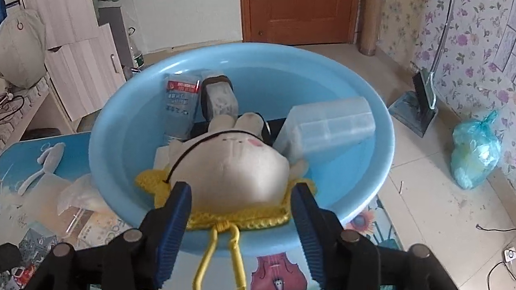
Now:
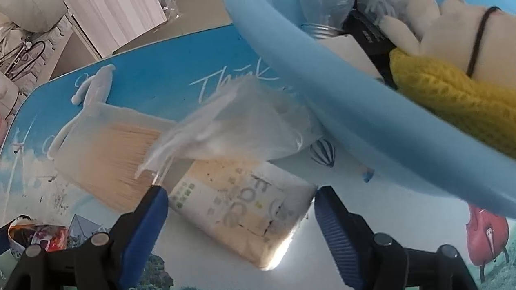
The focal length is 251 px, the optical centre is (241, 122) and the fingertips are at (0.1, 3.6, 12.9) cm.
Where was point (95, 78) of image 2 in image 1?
[53, 150]
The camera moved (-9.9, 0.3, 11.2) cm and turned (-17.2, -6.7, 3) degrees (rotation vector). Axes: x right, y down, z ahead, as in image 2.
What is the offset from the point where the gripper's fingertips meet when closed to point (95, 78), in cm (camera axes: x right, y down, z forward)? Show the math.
Same point in image 1: (53, 150)
Lens distortion: too large to triangulate
Depth by eye ≈ 19.4 cm
Right of the camera ≈ -12.9 cm
Down from the camera ≈ -3.9 cm
From the fingertips = (right, down, depth) - fingertips = (-12.9, -3.9, 19.4) - (0.1, 3.6, 12.9) = (-13.0, -7.5, 6.5) cm
If I closed now, would that point be between the fingertips? no
